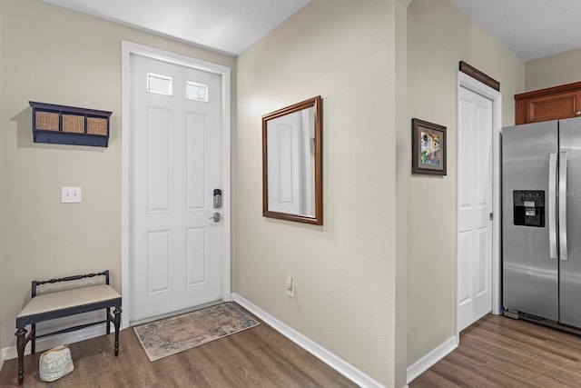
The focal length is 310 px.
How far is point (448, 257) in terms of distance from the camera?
237 cm

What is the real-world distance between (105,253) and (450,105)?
3.02 meters

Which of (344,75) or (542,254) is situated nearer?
(344,75)

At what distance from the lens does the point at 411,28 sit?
80.3 inches

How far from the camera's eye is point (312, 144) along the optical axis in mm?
2336

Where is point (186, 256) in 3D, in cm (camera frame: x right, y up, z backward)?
(-104, -63, -313)

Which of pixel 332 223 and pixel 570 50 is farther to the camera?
pixel 570 50

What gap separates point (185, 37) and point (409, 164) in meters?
2.34

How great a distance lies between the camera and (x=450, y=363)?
2.21m

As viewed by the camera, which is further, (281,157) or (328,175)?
(281,157)

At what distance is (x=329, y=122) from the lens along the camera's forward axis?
86.7 inches

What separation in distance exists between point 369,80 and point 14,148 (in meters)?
2.52

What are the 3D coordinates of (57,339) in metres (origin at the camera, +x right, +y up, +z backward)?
(-1.80, -1.12, -2.42)

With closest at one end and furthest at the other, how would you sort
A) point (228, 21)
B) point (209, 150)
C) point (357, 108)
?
1. point (357, 108)
2. point (228, 21)
3. point (209, 150)

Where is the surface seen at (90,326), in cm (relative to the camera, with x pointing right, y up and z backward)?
(-157, -104, -246)

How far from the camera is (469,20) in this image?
102 inches

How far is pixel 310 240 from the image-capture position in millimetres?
2393

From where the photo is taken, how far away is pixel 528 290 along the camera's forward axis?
290cm

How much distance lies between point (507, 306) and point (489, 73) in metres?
2.22

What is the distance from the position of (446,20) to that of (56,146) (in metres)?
3.11

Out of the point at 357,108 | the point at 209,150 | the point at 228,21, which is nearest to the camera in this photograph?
the point at 357,108

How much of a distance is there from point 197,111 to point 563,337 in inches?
151

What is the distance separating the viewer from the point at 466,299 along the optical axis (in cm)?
271
